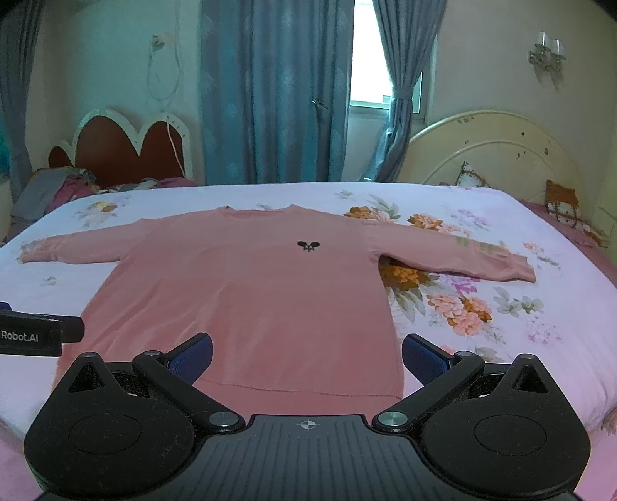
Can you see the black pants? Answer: Nope.
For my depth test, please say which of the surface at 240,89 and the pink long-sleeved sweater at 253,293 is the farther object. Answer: The farther one is the surface at 240,89.
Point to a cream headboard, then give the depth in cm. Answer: 489,154, 145 cm
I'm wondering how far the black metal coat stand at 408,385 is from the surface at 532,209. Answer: This photo doesn't show any black metal coat stand.
